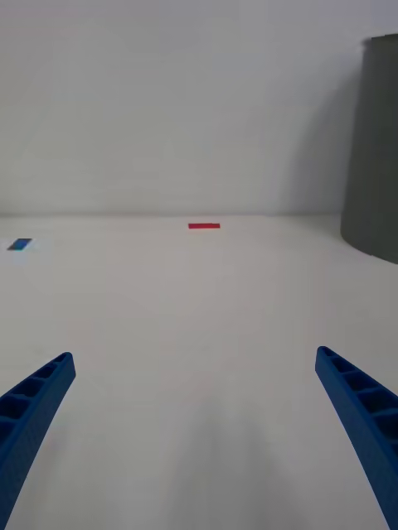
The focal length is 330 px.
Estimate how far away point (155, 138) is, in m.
0.451
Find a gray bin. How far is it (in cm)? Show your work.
Location: (369, 216)
Edge pixels: (369, 39), (369, 253)
Size in the image = 253 − 39 = 214 px
Actual size ≈ 23.7 cm
Depth = focal length × actual size / size in the image = 330 × 23.7 / 214 = 36.5 cm
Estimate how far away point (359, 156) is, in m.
0.389
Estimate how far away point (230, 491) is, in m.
0.171
